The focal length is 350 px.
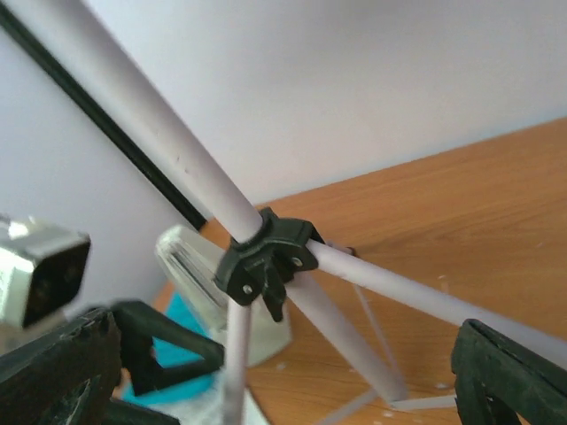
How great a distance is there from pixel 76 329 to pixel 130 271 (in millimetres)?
815

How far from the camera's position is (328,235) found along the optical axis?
581mm

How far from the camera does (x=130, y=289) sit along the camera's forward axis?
0.81m

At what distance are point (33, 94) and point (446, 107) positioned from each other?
2.699ft

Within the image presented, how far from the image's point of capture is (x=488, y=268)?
0.37 m

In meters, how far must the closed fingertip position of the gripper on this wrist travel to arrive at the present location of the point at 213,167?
0.10

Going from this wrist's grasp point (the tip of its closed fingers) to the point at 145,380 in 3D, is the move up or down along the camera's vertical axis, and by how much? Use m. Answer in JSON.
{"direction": "down", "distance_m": 0.082}

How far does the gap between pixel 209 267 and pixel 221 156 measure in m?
0.41

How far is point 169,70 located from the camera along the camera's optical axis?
66.6cm

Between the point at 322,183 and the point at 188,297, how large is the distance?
15.37 inches

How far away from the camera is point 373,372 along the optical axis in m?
0.25

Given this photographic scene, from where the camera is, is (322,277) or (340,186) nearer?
(322,277)

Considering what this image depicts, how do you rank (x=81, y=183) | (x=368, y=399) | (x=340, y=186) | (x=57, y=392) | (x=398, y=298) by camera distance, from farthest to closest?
(x=81, y=183)
(x=340, y=186)
(x=368, y=399)
(x=398, y=298)
(x=57, y=392)

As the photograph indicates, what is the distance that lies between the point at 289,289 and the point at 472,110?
46.4 cm

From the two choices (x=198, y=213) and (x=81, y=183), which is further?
(x=198, y=213)

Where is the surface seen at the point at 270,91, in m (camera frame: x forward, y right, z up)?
(0.619, -0.022, 0.213)

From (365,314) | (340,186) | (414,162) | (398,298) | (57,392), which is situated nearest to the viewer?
(57,392)

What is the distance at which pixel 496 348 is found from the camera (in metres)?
0.08

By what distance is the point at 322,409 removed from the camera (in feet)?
1.18

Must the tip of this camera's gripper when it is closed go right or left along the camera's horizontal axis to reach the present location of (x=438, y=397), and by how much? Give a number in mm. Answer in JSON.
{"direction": "right", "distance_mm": 135}

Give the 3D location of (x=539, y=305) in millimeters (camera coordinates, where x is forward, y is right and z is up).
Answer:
(314, 236, -87)

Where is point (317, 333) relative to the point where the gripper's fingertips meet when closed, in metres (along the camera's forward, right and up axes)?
(0.344, 0.042, -0.123)

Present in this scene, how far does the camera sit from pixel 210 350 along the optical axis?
219 mm

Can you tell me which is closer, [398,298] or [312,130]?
[398,298]

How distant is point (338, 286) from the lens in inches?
18.87

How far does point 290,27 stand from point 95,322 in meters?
0.55

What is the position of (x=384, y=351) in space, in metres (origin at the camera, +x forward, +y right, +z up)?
(0.368, 0.108, -0.151)
